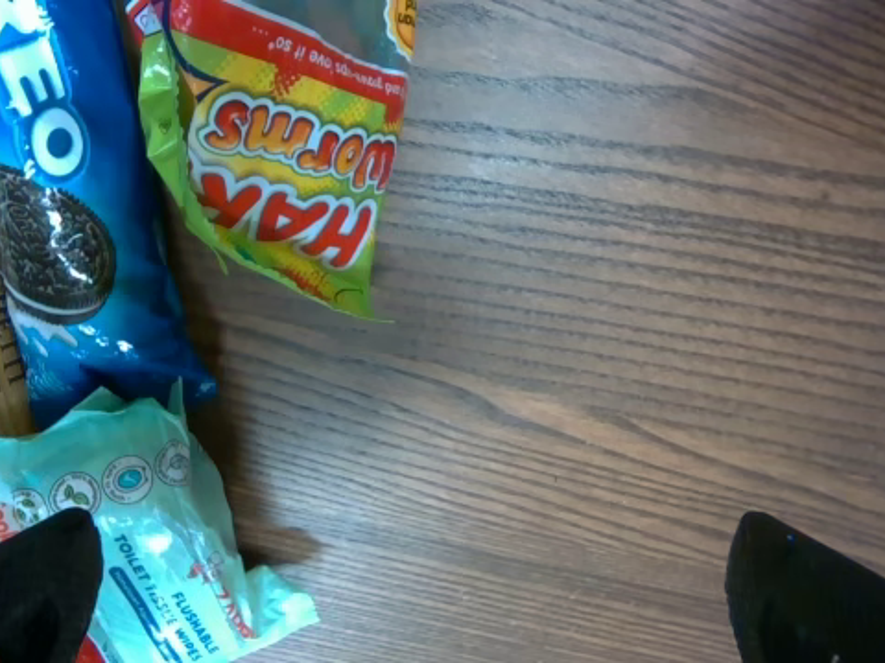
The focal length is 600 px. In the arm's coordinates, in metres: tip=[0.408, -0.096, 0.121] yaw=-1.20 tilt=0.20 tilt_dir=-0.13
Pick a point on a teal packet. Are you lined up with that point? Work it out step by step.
Teal packet: pixel (118, 463)
Going straight down, the gripper lands at: (370, 328)
Gap right in the image ~ -0.076 m
Gap up in the image ~ -0.028 m
Image right, in the arm's axes = (cos(yaw), sin(yaw)) = (cos(-1.20), sin(-1.20)) = (0.362, -0.932)
Image up, in the arm's axes = (-sin(yaw), cos(yaw)) = (0.932, 0.362)
Move = gap right * image right + gap up * image up = -0.076 * (0.362, -0.932) + (-0.028) * (0.932, 0.362) = (-0.054, 0.061) m
New position = tip + move = (0.408, -0.096) + (-0.054, 0.061) = (0.354, -0.035) m
Distance to move = sqrt((-0.054)**2 + 0.061**2) = 0.081 m
Lined up (within 0.02 m)? 0.081 >= 0.02, so no
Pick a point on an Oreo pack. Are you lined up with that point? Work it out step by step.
Oreo pack: pixel (32, 52)
Going straight down, the gripper lands at: (370, 328)
Gap right in the image ~ -0.087 m
Gap up in the image ~ 0.085 m
Image right, in the arm's axes = (cos(yaw), sin(yaw)) = (cos(-1.20), sin(-1.20)) = (0.362, -0.932)
Image up, in the arm's axes = (-sin(yaw), cos(yaw)) = (0.932, 0.362)
Move = gap right * image right + gap up * image up = -0.087 * (0.362, -0.932) + 0.085 * (0.932, 0.362) = (0.048, 0.112) m
New position = tip + move = (0.408, -0.096) + (0.048, 0.112) = (0.456, 0.016) m
Distance to move = sqrt(0.048**2 + 0.112**2) = 0.122 m
Lined up (within 0.02 m)? 0.122 >= 0.02, so no
